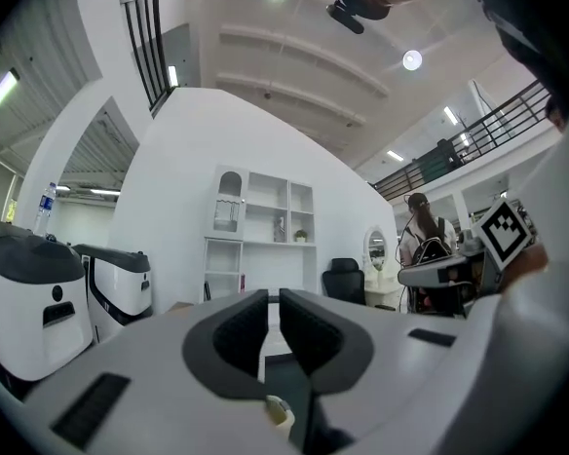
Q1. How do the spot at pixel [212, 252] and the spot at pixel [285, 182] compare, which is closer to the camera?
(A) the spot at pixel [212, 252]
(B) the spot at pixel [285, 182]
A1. A

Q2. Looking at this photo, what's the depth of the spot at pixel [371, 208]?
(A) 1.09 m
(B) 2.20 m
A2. B

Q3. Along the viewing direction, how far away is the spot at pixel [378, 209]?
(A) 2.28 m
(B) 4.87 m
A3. A

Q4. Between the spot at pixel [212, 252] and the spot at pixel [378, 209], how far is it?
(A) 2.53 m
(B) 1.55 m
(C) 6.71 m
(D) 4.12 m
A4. A

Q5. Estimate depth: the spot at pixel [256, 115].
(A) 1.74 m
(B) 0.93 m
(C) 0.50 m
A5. A

